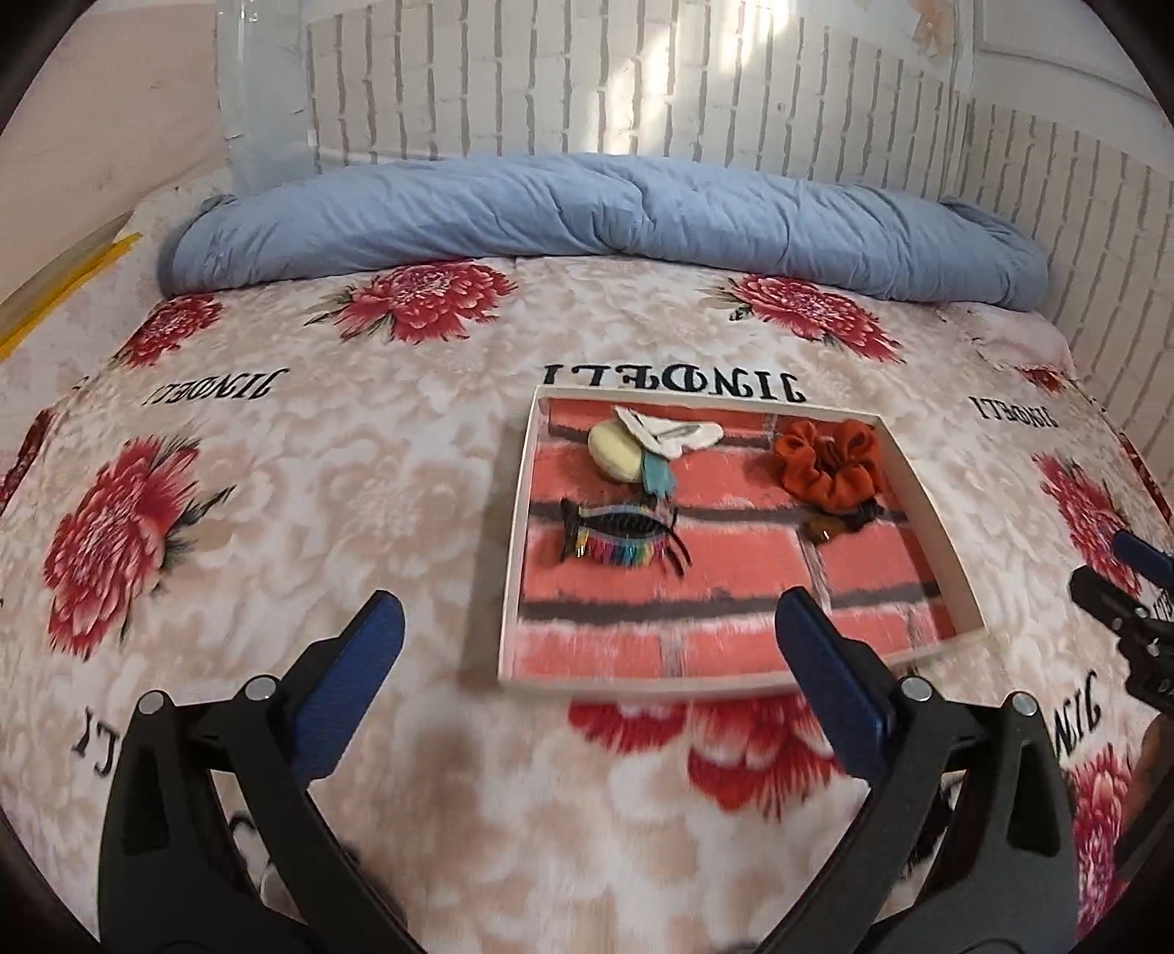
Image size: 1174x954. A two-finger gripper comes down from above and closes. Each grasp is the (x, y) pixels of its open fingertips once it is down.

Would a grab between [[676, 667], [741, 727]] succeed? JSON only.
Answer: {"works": true}

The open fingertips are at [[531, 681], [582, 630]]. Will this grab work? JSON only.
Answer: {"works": false, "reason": "finger_hits_object"}

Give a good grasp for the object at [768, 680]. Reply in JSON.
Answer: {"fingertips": [[500, 716], [556, 666]]}

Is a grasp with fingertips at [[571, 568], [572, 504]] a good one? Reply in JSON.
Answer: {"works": true}

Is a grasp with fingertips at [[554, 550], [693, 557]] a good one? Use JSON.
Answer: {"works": true}

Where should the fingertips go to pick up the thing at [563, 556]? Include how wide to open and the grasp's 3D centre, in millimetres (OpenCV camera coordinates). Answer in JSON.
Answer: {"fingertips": [[600, 502], [627, 594]], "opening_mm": 74, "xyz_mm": [16, 50, 290]}

